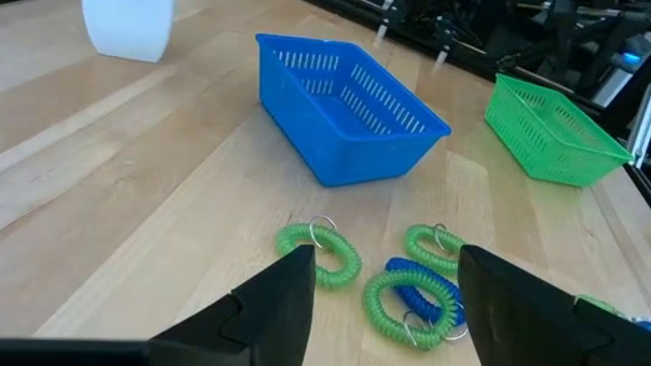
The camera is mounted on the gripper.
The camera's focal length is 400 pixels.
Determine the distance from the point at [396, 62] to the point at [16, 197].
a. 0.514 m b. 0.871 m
a
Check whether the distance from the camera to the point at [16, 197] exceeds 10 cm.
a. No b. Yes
b
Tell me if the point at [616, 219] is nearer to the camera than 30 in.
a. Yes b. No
a
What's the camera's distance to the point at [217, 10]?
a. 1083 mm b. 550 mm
b
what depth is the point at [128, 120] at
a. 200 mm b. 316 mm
b
